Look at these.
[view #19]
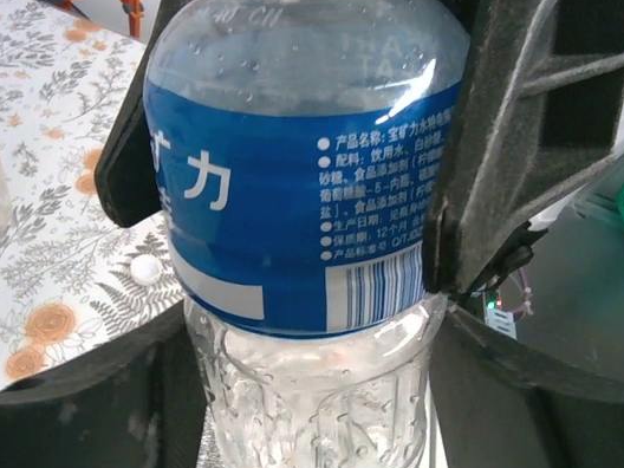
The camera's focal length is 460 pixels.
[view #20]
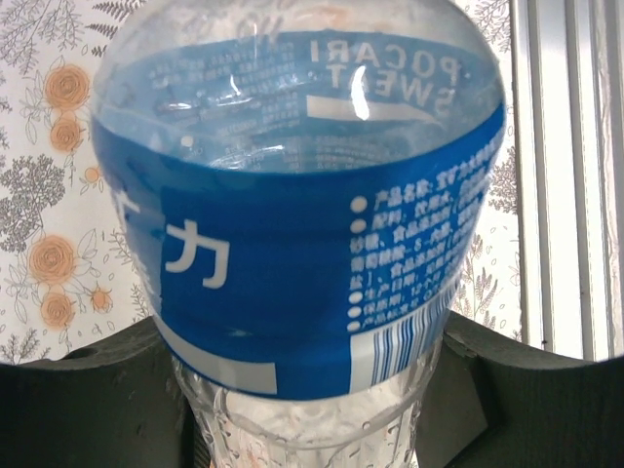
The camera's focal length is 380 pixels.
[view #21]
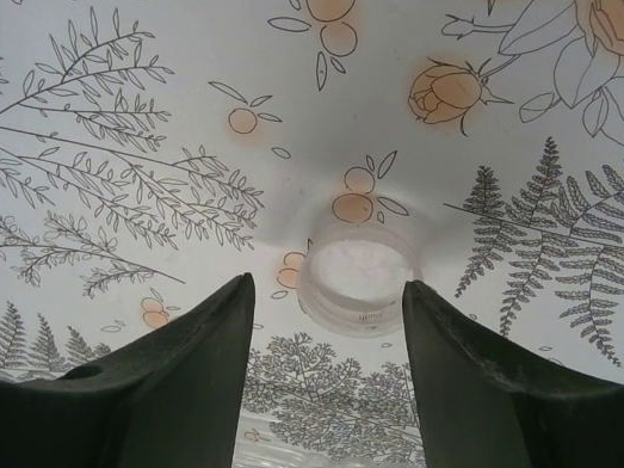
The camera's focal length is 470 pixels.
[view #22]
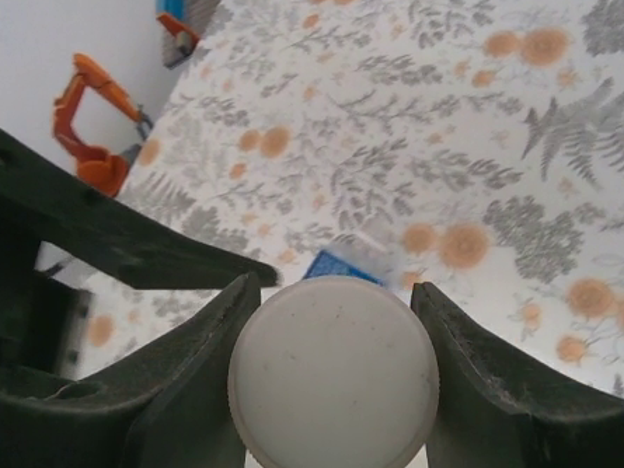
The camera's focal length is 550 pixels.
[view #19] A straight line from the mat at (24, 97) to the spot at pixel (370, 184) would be 651 mm long.
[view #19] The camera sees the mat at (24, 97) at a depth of 580 mm.
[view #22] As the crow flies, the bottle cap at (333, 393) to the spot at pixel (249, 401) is 16 mm.
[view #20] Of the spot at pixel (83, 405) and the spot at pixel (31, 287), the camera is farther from the spot at pixel (31, 287).
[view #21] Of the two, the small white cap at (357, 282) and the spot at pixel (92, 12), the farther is the small white cap at (357, 282).
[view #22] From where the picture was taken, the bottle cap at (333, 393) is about 103 mm away.
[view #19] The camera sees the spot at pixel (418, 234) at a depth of 78 mm.
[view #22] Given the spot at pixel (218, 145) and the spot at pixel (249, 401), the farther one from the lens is the spot at pixel (218, 145).
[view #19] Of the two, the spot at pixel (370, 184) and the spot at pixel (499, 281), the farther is the spot at pixel (499, 281).
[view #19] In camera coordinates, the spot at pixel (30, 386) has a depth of 74 mm.
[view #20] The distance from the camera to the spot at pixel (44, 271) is 315 mm.
